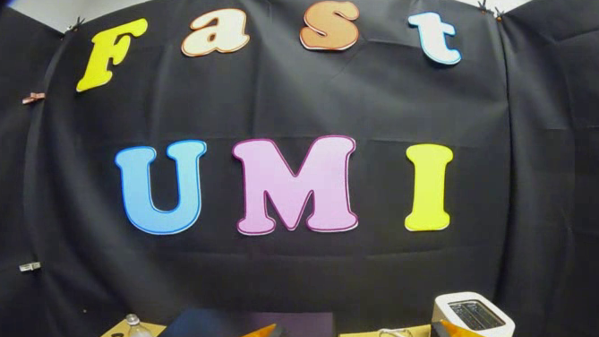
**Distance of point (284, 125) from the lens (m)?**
Approximately 0.862 meters.

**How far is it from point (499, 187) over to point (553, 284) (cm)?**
Approximately 44.4 centimeters.

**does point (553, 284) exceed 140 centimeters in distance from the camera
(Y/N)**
N.

